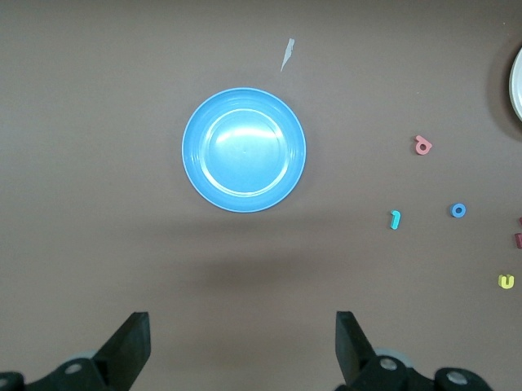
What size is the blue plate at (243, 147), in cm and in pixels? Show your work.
Real span ≈ 19.8 cm
Edge pixels: (243, 88), (243, 212)
Span in the image = 212 − 88 = 124 px
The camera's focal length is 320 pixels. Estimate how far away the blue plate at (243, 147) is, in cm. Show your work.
Depth = focal length × real span / span in the image = 320 × 19.8 / 124 = 51.1 cm
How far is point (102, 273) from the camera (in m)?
0.541
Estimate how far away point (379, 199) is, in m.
0.546
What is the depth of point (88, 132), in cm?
51.4
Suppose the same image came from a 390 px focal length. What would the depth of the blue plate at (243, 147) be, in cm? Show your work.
Depth = focal length × real span / span in the image = 390 × 19.8 / 124 = 62.3 cm
